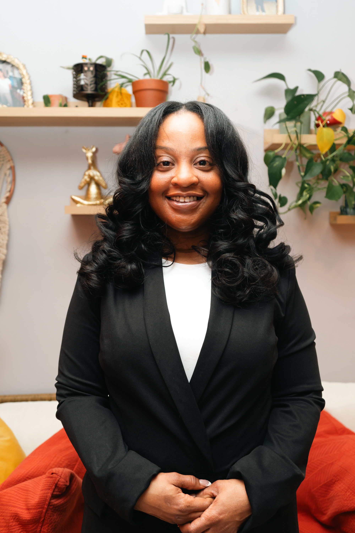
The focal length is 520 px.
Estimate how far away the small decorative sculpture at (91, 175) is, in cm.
162.9
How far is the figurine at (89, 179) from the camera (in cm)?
162.9
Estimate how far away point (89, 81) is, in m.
1.52
